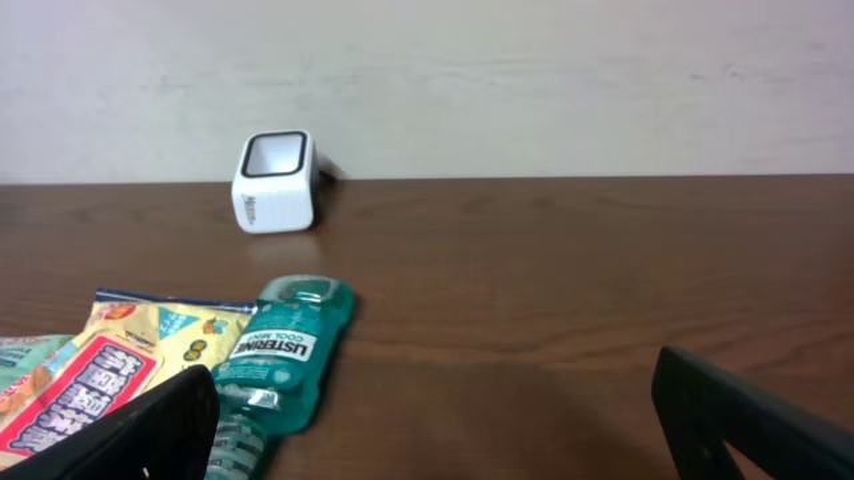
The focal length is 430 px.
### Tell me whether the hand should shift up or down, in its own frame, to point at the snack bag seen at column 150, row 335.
down

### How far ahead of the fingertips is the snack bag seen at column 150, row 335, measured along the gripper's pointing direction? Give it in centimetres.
17.8

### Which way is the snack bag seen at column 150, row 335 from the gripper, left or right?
left

